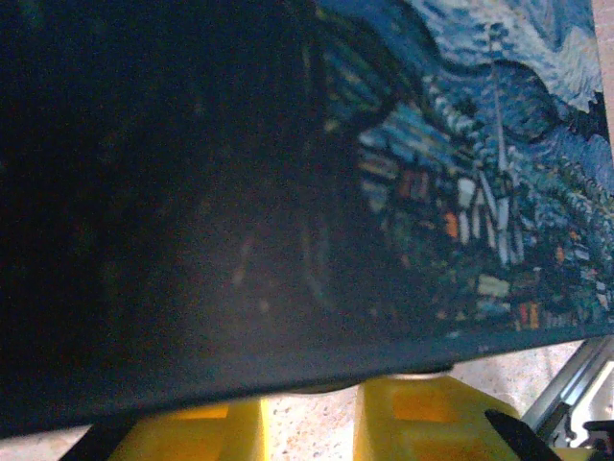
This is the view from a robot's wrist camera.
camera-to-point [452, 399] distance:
6.5 centimeters.
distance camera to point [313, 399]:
17.3 centimeters.
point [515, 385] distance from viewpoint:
32.2 centimeters.
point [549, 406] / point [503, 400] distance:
12.5 centimeters.
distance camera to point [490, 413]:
6.1 centimeters.
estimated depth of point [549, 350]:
36.6 centimeters.
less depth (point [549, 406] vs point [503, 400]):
Point [503, 400].
